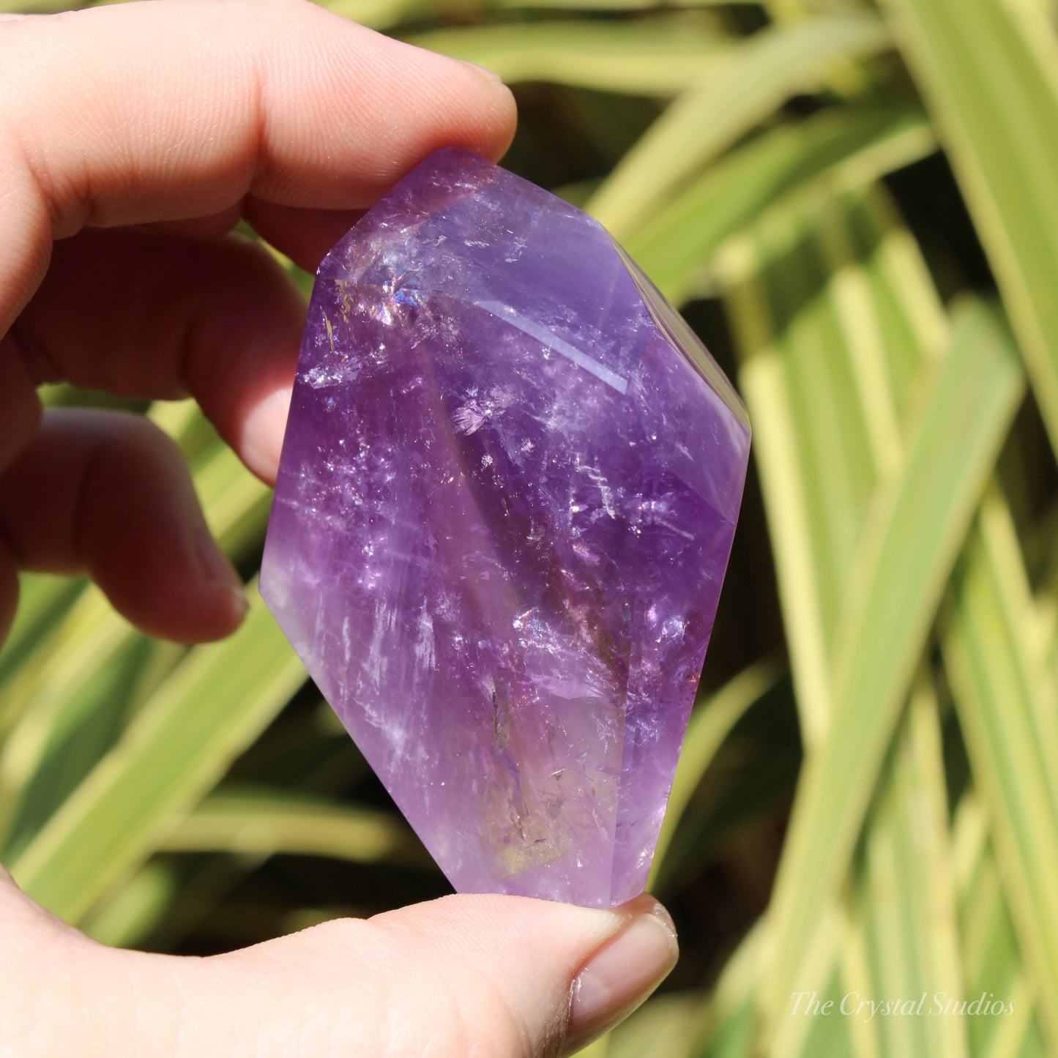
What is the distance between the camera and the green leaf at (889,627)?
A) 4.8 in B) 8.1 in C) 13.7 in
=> B) 8.1 in
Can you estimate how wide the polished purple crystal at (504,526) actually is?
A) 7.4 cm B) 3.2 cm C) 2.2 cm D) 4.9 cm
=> D) 4.9 cm
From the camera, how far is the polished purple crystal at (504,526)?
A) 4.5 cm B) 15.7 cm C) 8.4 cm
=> B) 15.7 cm
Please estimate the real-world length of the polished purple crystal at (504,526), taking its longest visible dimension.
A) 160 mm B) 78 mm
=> B) 78 mm
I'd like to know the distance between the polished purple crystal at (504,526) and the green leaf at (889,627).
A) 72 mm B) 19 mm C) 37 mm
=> A) 72 mm
